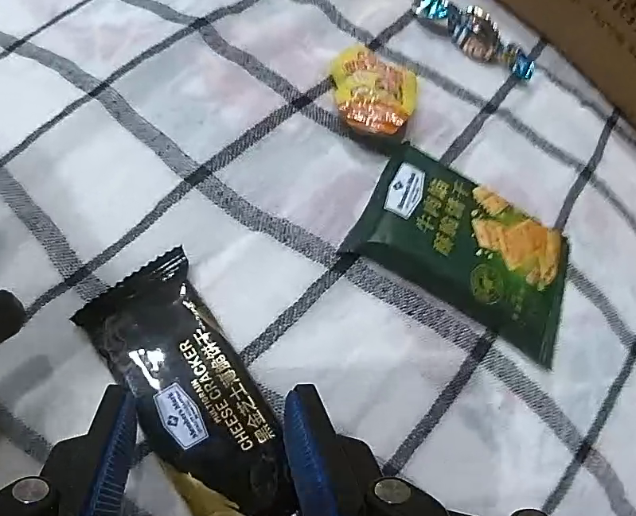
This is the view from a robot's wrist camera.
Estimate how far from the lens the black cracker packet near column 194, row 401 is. ~13 cm
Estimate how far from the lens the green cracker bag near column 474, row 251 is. ~16 cm
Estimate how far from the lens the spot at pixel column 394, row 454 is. ~14 cm
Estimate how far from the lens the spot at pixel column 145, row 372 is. ~13 cm
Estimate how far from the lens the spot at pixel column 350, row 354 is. ~15 cm
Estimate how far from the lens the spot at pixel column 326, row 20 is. ~21 cm
